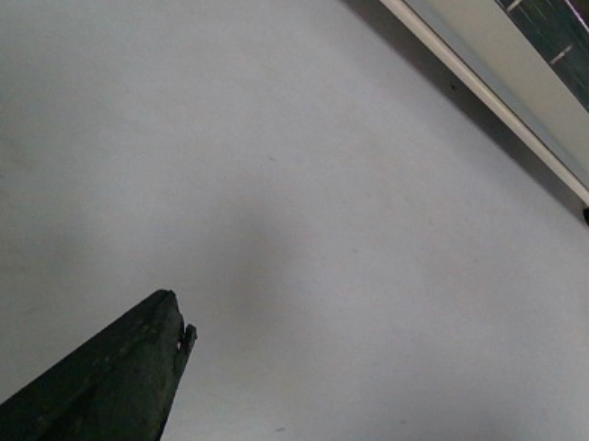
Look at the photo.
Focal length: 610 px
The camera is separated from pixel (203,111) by 9 inches.
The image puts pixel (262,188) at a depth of 9 inches.
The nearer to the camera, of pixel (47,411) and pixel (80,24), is pixel (47,411).
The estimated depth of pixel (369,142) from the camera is 11 inches.
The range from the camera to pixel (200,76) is 9 inches.
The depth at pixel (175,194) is 8 inches.
